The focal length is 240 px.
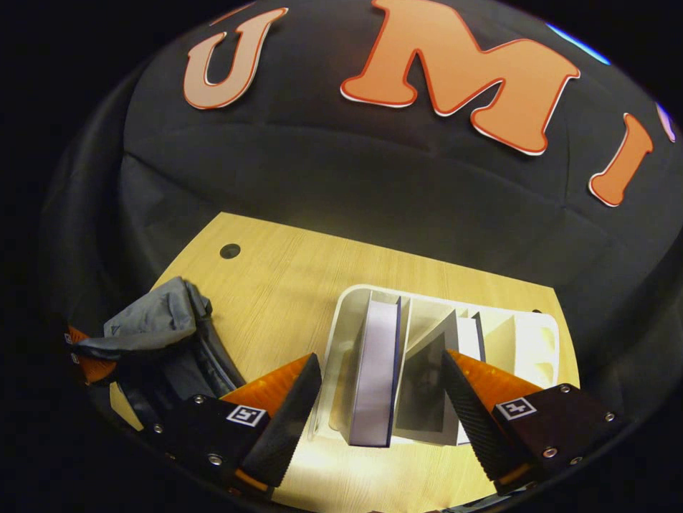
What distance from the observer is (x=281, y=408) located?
8.1 cm

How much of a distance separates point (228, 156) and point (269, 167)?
11.7cm

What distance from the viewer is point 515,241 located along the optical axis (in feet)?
1.406

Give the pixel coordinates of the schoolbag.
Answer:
(156, 328)

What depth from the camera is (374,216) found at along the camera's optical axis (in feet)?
1.643

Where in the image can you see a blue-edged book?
(375, 371)

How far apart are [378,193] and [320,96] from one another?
0.246 m

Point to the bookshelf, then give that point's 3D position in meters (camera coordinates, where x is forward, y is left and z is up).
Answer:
(529, 342), at (0.214, -0.253, -0.135)

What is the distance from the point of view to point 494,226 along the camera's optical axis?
0.417 meters

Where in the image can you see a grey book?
[425,378]

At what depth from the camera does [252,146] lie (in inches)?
16.11

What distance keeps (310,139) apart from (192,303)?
40.7cm

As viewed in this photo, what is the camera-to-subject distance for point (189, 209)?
25.18 inches

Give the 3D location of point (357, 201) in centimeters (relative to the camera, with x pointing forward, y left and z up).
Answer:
(47.8, -3.2, 13.4)

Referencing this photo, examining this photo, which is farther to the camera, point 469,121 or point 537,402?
point 469,121

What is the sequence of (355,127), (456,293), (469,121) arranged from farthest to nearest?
(456,293) > (355,127) > (469,121)

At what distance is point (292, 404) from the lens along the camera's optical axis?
0.293ft

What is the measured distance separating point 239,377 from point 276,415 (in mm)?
304

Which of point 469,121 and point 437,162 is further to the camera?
point 437,162

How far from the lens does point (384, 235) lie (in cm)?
54.9

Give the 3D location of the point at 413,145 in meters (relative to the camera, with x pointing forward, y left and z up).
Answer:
(0.331, -0.113, 0.214)
